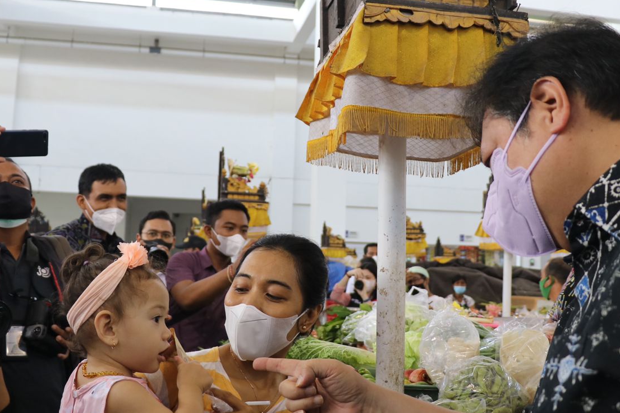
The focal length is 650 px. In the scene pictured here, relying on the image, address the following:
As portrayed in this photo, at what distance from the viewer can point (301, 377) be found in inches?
55.7

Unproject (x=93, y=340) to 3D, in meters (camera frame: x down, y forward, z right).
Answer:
(0.35, 1.75, -0.56)

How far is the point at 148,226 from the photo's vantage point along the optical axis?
465cm

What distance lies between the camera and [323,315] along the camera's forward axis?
4.34m

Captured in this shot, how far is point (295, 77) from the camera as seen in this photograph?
44.6 ft

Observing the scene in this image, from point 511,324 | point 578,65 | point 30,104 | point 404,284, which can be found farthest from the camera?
point 30,104

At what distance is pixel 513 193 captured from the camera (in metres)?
1.16

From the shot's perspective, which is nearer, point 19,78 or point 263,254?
point 263,254

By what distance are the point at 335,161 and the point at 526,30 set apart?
3.22 ft

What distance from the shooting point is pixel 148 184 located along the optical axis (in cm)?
1294

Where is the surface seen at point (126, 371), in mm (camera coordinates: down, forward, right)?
(427, 1743, -476)

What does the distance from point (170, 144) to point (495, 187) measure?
12.4m

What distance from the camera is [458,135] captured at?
2232 millimetres

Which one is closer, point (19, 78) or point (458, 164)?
point (458, 164)

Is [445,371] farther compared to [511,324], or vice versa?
[511,324]

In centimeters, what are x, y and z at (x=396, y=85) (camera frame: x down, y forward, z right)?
(-41, 219, 29)

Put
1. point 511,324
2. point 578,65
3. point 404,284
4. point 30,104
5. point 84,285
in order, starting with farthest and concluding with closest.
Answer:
point 30,104 → point 511,324 → point 404,284 → point 84,285 → point 578,65

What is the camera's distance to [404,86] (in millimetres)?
2206

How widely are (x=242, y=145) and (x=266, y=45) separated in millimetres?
2085

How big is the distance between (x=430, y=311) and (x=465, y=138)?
1483 mm

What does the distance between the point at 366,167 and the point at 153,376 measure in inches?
56.3

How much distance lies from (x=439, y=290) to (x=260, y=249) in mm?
6468

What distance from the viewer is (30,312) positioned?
91.4 inches
